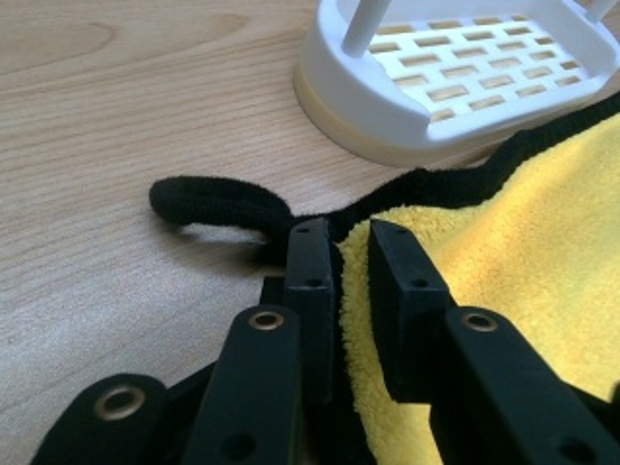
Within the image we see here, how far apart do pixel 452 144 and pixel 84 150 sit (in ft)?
0.378

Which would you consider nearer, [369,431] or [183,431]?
[183,431]

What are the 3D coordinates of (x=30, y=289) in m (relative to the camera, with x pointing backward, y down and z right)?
(-0.091, 0.012, -0.061)

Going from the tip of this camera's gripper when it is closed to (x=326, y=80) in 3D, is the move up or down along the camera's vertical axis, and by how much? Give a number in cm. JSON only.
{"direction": "up", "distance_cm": 5.0}

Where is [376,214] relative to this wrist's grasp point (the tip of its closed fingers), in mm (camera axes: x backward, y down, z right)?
(-3, -7, 9)

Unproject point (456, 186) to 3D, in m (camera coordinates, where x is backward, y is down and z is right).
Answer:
(-0.129, -0.014, 0.045)

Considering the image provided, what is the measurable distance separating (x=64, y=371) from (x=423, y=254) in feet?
0.253

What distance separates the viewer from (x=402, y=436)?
8.1cm

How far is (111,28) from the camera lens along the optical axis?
0.456ft

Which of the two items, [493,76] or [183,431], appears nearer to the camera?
[183,431]

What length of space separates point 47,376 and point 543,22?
25.5 centimetres

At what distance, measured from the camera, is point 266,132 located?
0.136 metres

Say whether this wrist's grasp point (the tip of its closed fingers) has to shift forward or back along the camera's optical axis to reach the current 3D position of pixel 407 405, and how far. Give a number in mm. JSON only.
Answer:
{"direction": "back", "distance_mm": 27}

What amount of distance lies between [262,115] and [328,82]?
0.025 m

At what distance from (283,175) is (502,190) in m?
0.074

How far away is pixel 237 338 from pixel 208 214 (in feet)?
0.127

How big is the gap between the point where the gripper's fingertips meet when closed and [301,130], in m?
0.049

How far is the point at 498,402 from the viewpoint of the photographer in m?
0.053

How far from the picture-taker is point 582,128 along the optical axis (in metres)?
0.188

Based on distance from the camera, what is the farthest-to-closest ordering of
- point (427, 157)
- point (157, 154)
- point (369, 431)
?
point (427, 157)
point (157, 154)
point (369, 431)

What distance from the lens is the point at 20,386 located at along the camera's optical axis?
0.082 m

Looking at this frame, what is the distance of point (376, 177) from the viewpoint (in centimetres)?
14.1

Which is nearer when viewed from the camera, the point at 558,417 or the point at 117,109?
the point at 558,417

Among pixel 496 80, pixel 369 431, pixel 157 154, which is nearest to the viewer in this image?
pixel 369 431

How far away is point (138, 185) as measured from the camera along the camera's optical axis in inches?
4.41

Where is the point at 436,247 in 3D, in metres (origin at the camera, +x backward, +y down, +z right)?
(-0.112, 0.004, 0.034)

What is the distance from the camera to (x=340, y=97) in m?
0.131
